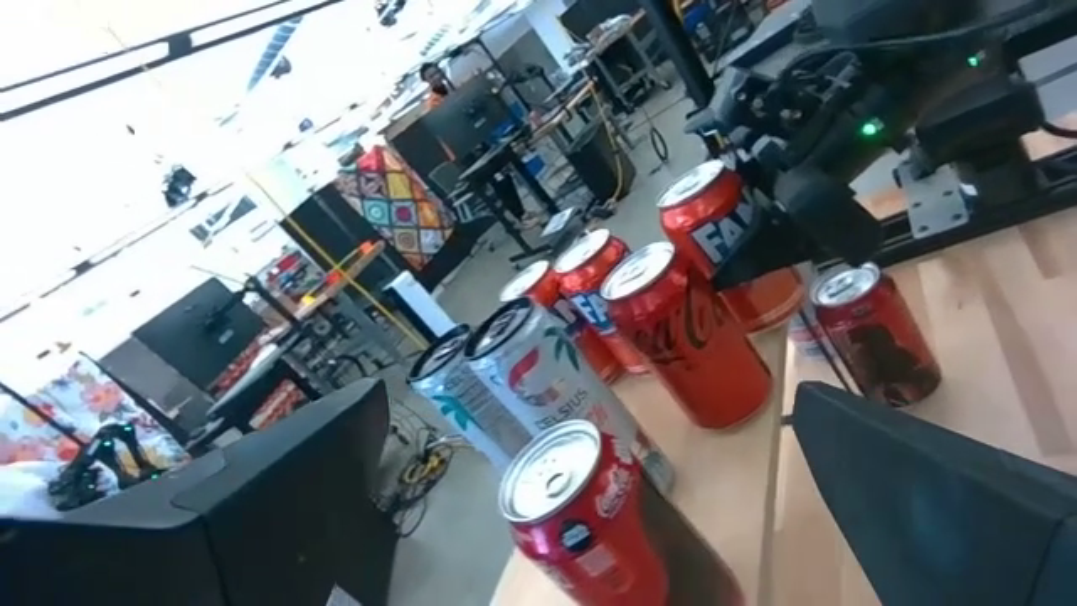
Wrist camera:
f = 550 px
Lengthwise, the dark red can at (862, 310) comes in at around 0.126 m.
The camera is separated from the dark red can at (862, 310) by 0.421 m.
